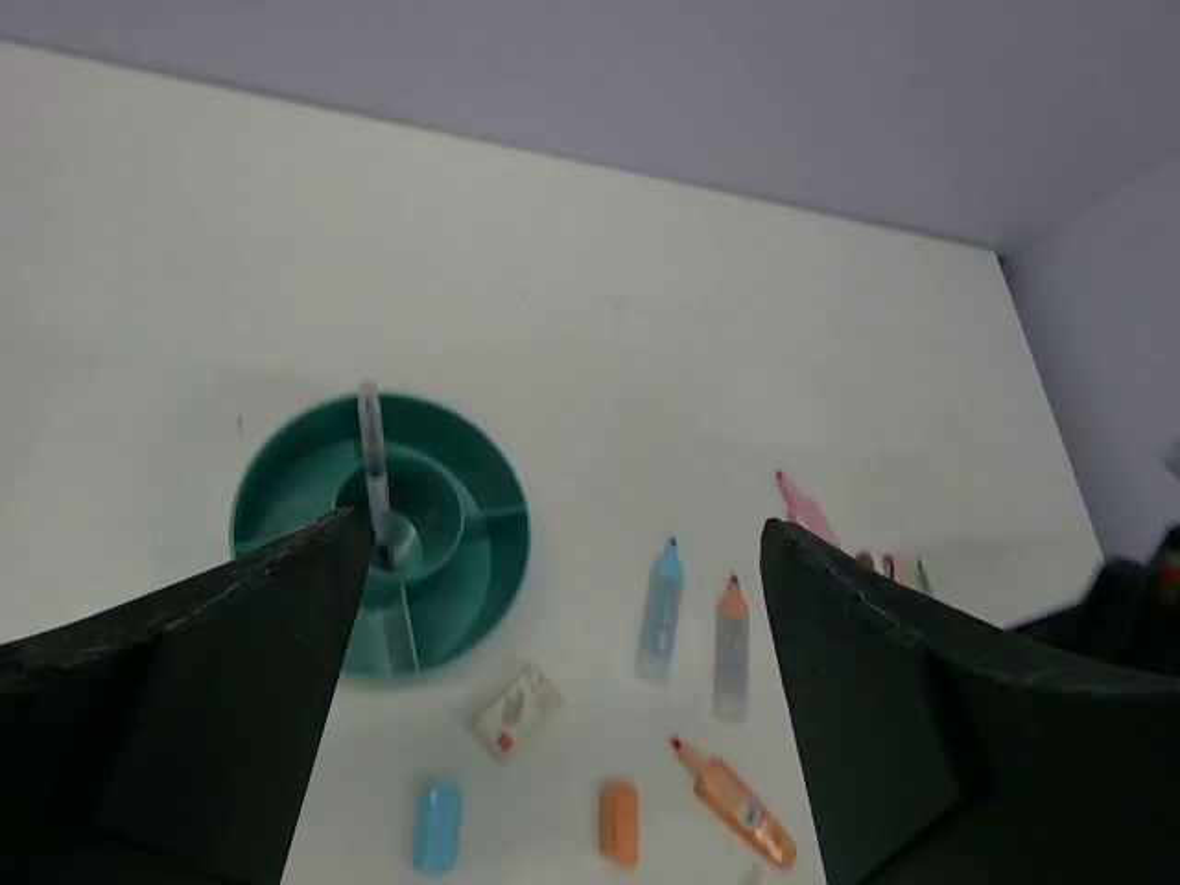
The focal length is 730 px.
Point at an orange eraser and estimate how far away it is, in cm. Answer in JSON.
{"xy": [620, 797], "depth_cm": 44.2}
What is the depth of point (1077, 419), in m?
0.802
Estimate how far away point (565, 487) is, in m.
0.517
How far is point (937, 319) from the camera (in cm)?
76.4
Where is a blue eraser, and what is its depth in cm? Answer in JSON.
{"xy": [439, 806], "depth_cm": 40.0}
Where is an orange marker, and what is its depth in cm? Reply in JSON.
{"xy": [723, 791], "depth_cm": 47.1}
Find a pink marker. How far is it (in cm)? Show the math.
Position in the image: (808, 507)
Edge pixels: (780, 491), (838, 542)
Size in pixels = √((838 - 780)² + (542 - 491)²) = 77 px
Real size ≈ 6.5 cm
Distance from the camera = focal length × real size / size in pixels = 730 × 6.5 / 77 = 61.6 cm
